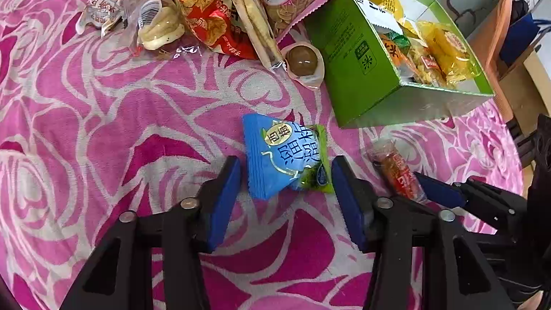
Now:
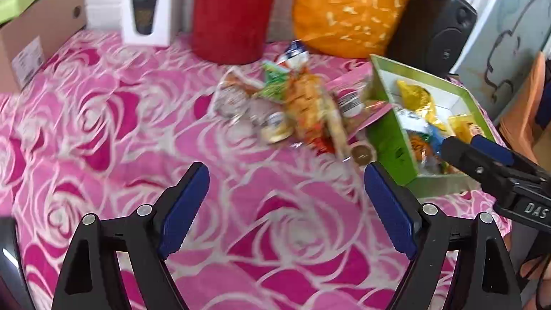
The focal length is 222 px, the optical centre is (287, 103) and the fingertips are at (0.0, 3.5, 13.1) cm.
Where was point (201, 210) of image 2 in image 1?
[55, 177]
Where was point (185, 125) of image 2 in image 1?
[51, 54]
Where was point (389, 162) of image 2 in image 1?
[346, 68]
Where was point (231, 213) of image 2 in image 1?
[90, 175]
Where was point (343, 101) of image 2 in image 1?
out of view
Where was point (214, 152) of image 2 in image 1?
[75, 82]
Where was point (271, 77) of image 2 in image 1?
out of view
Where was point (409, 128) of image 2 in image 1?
[372, 21]
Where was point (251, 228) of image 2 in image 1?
[118, 198]
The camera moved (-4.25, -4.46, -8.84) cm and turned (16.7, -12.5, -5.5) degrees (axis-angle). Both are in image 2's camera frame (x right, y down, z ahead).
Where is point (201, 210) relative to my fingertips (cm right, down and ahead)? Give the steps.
In image 1: (55, 177)
Lens distortion: too large to triangulate
Estimated depth ≈ 17.0 cm
Right of the camera ≈ -7.6 cm
Down from the camera ≈ 9.5 cm
Offset = (right, down, depth) − fingertips = (-7.6, 9.5, 17.0) − (0.0, 3.5, 13.1) = (-7.6, 6.0, 3.9) cm
Is that point where the fingertips would close? no
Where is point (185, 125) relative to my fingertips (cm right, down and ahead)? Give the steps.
In image 1: (51, 54)
Lens distortion: too large to triangulate
Estimated depth ≈ 22.9 cm
Right of the camera ≈ -11.4 cm
Down from the camera ≈ 2.4 cm
Offset = (right, down, depth) − fingertips = (-11.4, 2.4, 22.9) − (0.0, 3.5, 13.1) = (-11.4, -1.1, 9.8) cm
Is that point where the fingertips would close? no
